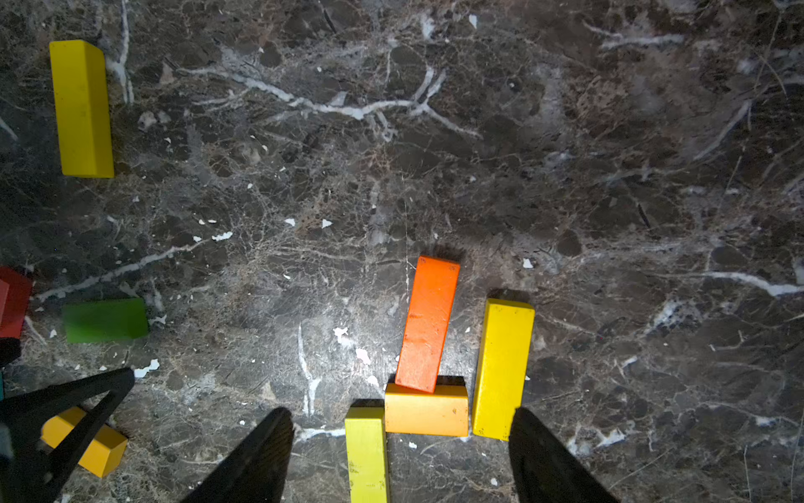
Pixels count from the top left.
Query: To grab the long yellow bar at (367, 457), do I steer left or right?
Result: Left.
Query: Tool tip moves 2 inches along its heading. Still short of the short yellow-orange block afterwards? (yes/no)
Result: Yes.
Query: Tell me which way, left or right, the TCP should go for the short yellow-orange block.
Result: Right.
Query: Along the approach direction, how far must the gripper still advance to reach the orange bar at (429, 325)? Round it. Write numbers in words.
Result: Four inches.
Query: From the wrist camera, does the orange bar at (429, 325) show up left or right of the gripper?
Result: Right.
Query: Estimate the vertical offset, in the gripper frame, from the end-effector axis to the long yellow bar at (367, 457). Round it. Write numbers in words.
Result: Down by five inches.
